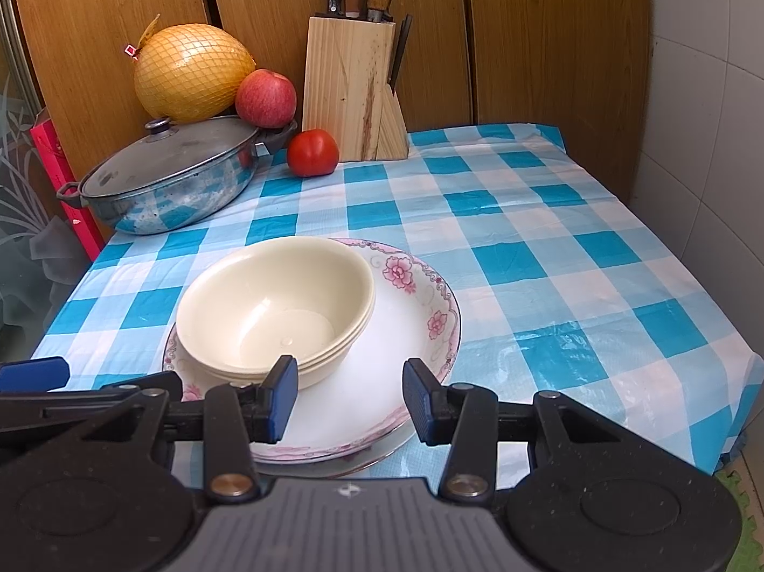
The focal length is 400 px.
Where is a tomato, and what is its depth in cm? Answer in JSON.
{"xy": [313, 150], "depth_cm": 49.9}
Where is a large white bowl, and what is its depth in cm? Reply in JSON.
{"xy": [298, 296], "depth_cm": 26.7}
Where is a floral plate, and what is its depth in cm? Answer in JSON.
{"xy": [340, 415], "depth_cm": 22.1}
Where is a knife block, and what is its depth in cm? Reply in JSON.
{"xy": [349, 99], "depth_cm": 50.6}
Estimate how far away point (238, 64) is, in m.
0.465
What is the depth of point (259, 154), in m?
0.502
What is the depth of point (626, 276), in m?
0.298
